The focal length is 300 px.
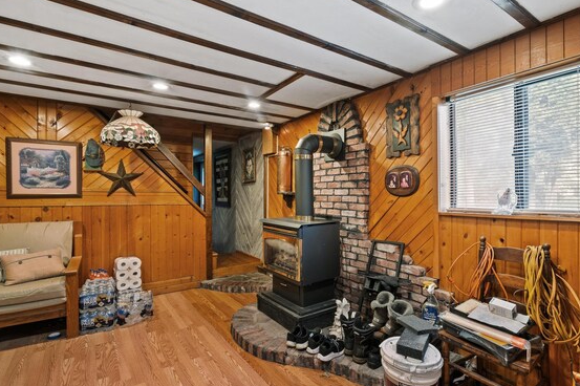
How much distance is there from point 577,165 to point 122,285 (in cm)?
419

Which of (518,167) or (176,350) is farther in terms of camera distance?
(176,350)

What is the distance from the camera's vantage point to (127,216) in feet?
12.4

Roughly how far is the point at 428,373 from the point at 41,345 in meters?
3.13

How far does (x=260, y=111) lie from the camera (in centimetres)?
381

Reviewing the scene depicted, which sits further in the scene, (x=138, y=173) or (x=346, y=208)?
(x=138, y=173)

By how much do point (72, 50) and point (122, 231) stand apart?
7.36 ft

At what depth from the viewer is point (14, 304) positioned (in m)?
2.55

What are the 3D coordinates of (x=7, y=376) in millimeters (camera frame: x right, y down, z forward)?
(-2069, 1344, 2192)

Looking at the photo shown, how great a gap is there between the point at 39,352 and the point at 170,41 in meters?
2.74

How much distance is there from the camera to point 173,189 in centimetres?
408

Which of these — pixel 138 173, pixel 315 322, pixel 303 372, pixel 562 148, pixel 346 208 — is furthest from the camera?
pixel 138 173

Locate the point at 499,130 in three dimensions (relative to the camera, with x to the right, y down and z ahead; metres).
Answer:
(1.49, -0.44, 2.12)

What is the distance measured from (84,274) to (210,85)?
268 cm

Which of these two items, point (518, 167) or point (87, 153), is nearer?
point (518, 167)

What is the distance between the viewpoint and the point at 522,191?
200 centimetres

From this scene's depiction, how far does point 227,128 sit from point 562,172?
4159 mm

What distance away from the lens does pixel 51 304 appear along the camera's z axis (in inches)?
106

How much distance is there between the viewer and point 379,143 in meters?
2.97

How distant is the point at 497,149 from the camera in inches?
83.9

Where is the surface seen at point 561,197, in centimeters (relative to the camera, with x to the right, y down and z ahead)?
(166, 3, 182)

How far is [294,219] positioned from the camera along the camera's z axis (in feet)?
10.2

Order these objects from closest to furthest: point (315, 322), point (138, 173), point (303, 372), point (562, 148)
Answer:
point (562, 148)
point (303, 372)
point (315, 322)
point (138, 173)
